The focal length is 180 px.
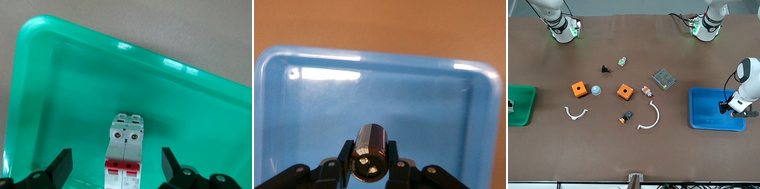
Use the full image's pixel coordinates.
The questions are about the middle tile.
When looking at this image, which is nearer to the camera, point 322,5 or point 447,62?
point 447,62

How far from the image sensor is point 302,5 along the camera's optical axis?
0.844 feet

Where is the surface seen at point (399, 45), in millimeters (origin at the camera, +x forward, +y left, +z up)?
(262, -30, 74)

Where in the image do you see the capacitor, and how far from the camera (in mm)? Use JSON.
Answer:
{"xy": [369, 152], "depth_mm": 128}

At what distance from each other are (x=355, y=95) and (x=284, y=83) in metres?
0.109

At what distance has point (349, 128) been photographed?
0.272m

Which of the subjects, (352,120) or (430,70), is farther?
(352,120)

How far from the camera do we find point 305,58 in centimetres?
24.3

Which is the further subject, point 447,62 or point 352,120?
point 352,120

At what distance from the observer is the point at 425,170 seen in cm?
11.0

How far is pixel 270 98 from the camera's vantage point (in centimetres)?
25.1

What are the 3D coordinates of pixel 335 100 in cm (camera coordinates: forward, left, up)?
(26.8, 6.7, -0.9)

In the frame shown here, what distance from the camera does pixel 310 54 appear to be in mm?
235

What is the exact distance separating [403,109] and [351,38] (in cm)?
13.2

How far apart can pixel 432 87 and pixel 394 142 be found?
5.40 inches

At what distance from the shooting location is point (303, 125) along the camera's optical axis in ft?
0.890

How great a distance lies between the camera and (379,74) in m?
0.265

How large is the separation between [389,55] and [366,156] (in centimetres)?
14.4
